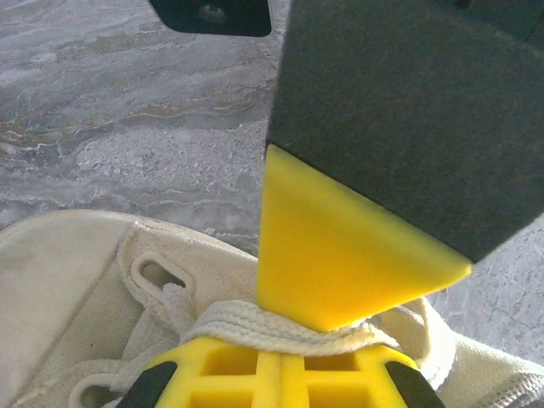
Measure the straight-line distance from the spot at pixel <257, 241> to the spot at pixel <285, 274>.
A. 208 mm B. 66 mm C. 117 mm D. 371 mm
C. 117 mm
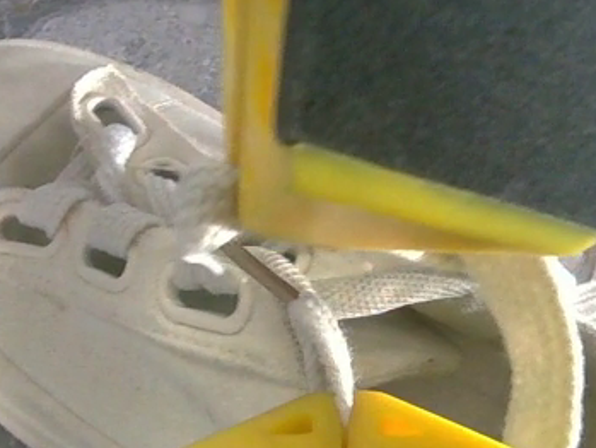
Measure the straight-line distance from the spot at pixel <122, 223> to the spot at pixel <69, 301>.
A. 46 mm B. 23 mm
B. 23 mm
